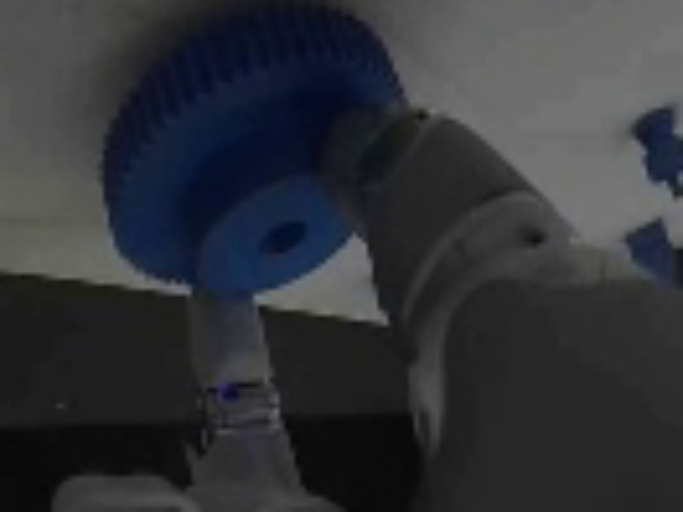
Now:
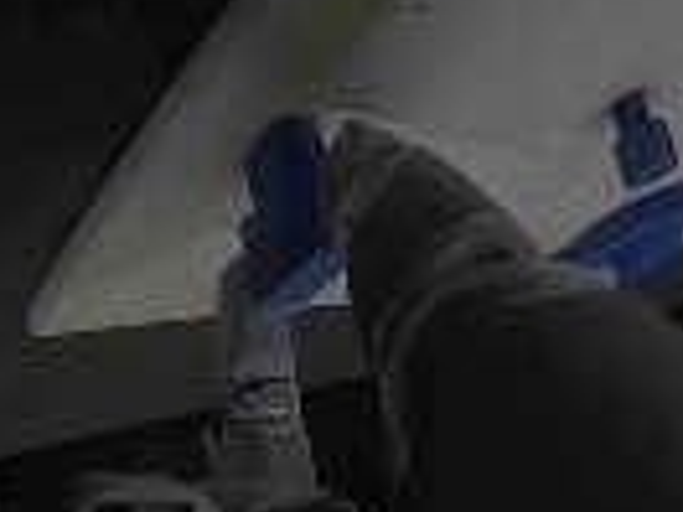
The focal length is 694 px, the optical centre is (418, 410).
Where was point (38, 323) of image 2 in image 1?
out of view
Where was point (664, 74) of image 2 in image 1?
out of view
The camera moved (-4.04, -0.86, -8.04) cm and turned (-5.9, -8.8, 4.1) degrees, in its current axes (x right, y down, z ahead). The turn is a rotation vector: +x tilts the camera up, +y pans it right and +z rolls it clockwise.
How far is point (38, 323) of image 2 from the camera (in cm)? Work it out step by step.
In image 1: out of view, so can't triangulate
Depth ≈ 16.5 cm
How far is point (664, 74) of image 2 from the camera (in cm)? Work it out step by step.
In image 1: out of view, so can't triangulate
Depth ≈ 13.7 cm
